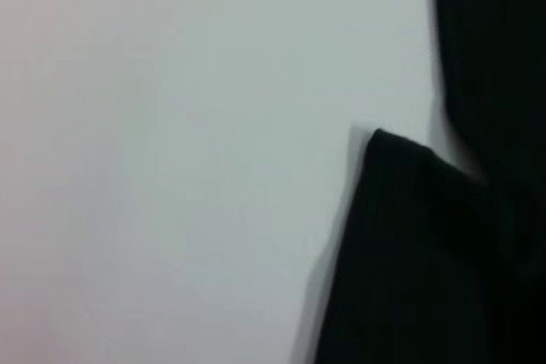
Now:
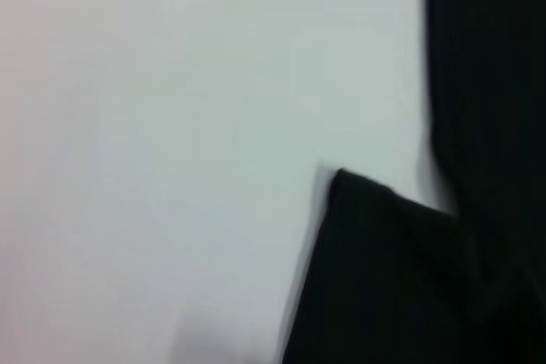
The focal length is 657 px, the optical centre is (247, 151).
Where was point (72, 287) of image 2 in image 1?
[41, 281]
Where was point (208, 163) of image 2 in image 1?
[191, 142]
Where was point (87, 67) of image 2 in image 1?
[52, 43]
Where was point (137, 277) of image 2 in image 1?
[114, 267]
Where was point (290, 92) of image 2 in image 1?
[280, 63]
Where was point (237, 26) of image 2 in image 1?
out of view
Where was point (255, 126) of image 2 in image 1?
[243, 101]
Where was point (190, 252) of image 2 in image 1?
[174, 237]
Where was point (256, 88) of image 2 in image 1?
[243, 60]
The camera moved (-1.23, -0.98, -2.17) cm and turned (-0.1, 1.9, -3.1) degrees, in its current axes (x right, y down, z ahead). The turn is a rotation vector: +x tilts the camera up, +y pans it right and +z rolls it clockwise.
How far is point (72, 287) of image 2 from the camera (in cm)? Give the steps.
In image 1: (41, 281)
Lens distortion: small
Corrected for the turn = (41, 281) rotated by (0.1, -1.9, 3.1) degrees = (10, 269)
Shift in x = 10 - 72 = -62 px
Pixels from centre = 10 - 247 = -237 px
Depth = (focal length · move right - pixels from centre · move ahead) / shift = (657 · (-1.23) - (-237) · (-2.17)) / (-62) = (-808.11 - 514.29) / (-62) = -1322.4 / (-62) = 21.3 cm
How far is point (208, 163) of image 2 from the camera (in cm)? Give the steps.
In image 1: (191, 142)
Lens distortion: small
Corrected for the turn = (191, 142) rotated by (0.1, -1.9, 3.1) degrees = (170, 137)
Shift in x = 170 - 208 = -38 px
Pixels from centre = 170 - 247 = -77 px
Depth = (focal length · move right - pixels from centre · move ahead) / shift = (657 · (-1.23) - (-77) · (-2.17)) / (-38) = (-808.11 - 167.09) / (-38) = -975.2 / (-38) = 25.7 cm
